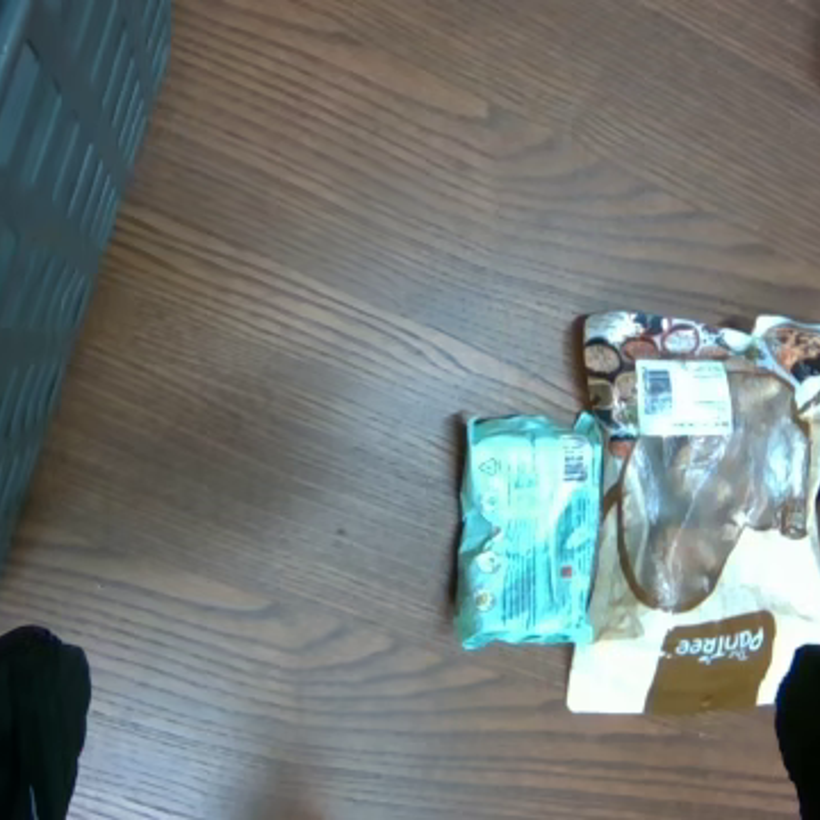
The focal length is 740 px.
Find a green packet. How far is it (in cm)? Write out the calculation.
Pixel: (534, 458)
Opposite edges: (523, 644), (534, 418)
Size in pixels = sqrt((534 - 523)^2 + (644 - 418)^2) = 226 px
Actual size: about 11.5 cm
Depth = focal length * actual size / size in pixels = 740 * 11.5 / 226 = 37.7 cm
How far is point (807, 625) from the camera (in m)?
0.416
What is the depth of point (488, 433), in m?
0.377
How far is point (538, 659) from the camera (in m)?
0.415
